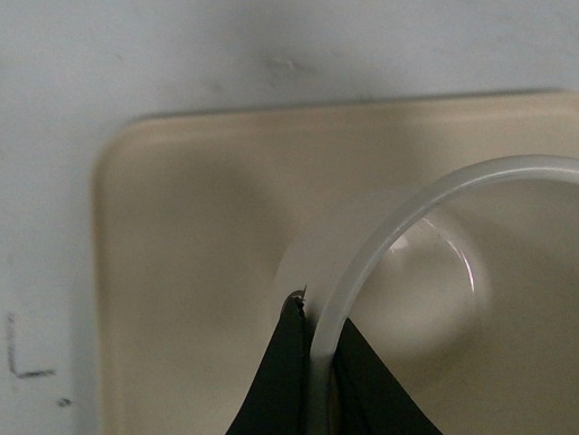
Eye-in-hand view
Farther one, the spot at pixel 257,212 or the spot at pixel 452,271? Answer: spot at pixel 257,212
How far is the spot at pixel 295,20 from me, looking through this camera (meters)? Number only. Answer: 0.258
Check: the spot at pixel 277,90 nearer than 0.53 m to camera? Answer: Yep.
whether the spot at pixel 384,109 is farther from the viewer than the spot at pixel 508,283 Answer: Yep.
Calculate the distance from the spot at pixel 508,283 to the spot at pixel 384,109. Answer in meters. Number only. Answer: 0.123
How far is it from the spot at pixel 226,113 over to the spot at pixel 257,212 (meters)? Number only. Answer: 0.057
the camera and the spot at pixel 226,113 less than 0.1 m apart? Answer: Nope.
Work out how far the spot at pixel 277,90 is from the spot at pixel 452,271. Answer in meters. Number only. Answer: 0.135
